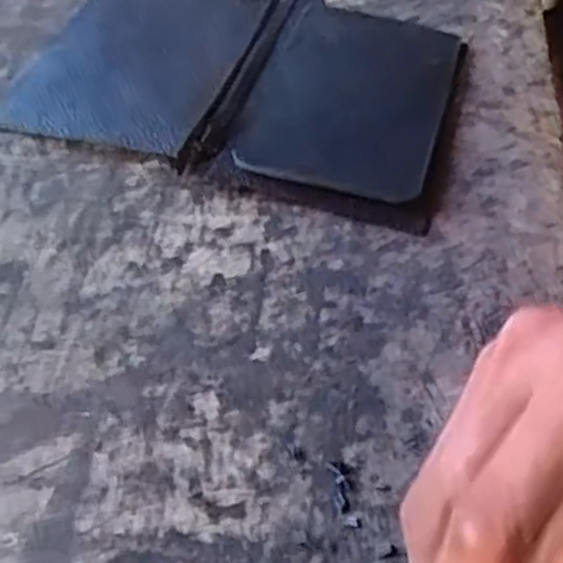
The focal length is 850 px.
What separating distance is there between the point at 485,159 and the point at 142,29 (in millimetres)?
181

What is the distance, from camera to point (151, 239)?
331 millimetres

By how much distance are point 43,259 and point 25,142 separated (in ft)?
0.219

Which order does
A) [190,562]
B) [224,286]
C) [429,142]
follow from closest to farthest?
[190,562]
[224,286]
[429,142]

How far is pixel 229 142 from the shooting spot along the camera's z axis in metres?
0.362

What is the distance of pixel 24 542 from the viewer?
25.0 cm

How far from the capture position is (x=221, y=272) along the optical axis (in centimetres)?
32.2

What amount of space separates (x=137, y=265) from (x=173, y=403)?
63 millimetres

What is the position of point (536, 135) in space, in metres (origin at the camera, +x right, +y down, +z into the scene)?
(0.115, -0.066, 0.383)

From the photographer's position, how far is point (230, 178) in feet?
1.145

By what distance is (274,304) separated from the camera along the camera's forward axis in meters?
0.312

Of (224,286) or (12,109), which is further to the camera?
(12,109)

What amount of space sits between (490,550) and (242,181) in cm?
20.6

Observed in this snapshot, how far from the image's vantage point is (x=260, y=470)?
0.883 feet

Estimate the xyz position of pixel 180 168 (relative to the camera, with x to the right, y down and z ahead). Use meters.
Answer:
(-0.042, -0.047, 0.350)

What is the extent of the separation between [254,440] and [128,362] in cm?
5.3

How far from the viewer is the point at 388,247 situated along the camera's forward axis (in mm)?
334

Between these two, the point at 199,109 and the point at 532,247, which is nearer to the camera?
the point at 532,247

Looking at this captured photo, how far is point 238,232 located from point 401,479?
11.9cm

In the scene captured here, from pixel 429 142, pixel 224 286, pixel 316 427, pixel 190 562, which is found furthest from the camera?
pixel 429 142

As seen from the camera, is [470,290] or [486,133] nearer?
[470,290]

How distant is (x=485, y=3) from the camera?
452 millimetres

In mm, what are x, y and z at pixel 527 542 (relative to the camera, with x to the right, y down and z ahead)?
(50, 53, 175)
